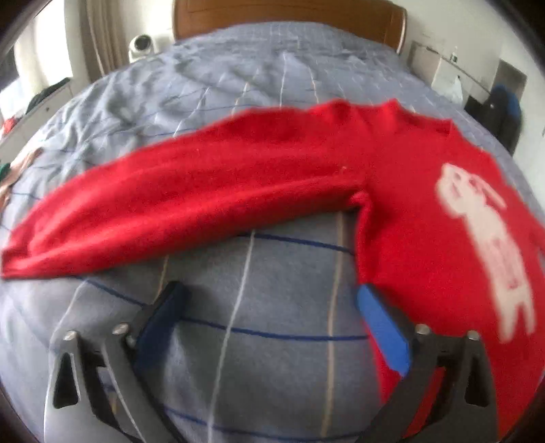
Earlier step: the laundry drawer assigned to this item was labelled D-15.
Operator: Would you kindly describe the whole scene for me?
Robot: A red long-sleeved garment with a pale design on its front is spread out on a bed with a dark blue-grey striped cover. One sleeve stretches out to the left, and a wooden headboard is partly visible at the back. Dark gripper fingers reach in from the bottom of the view.
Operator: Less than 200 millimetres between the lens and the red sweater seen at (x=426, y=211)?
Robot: yes
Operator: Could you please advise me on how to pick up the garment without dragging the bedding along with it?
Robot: Please pinch only a raised fold of the garment and lift it gently, keeping the fingertips clear of the cover underneath.
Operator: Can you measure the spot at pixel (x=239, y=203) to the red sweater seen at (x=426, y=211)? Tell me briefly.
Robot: Looks like 135 millimetres.
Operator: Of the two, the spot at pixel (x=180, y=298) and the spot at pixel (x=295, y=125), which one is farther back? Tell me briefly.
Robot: Looks like the spot at pixel (x=295, y=125).
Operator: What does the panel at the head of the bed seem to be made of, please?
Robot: It seems to be made of brown wood.
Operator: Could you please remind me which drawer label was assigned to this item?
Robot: The assigned drawer label was D-15.
